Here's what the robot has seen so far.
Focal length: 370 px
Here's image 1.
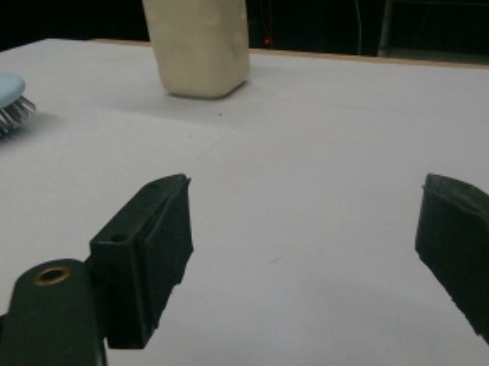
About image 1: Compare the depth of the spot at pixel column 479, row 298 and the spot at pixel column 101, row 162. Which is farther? The spot at pixel column 101, row 162
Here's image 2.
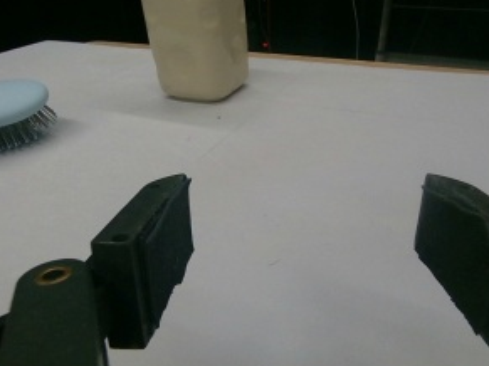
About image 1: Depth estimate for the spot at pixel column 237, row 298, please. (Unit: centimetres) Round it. Around 17 centimeters
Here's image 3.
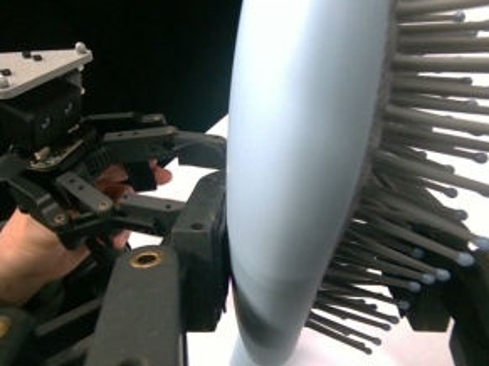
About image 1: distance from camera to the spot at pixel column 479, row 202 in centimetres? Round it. Around 8 centimeters
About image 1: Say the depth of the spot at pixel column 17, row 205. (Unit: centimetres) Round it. Around 25 centimeters
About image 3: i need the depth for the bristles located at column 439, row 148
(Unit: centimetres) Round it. Around 7 centimeters
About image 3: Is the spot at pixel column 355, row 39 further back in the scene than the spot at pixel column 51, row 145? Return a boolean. False
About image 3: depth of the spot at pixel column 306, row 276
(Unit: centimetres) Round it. Around 7 centimeters
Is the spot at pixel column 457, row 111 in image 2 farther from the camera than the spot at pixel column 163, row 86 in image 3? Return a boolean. False
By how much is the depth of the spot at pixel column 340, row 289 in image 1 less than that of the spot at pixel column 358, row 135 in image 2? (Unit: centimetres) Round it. 13 centimeters
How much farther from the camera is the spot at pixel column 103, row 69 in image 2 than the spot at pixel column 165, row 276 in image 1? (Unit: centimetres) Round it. 44 centimeters
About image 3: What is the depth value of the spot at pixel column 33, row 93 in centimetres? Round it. Around 22 centimeters
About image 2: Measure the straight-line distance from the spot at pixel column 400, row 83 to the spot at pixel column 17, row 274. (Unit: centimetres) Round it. Around 39 centimeters
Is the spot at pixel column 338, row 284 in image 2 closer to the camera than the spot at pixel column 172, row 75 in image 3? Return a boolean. True
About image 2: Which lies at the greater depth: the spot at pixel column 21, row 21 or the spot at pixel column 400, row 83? The spot at pixel column 21, row 21
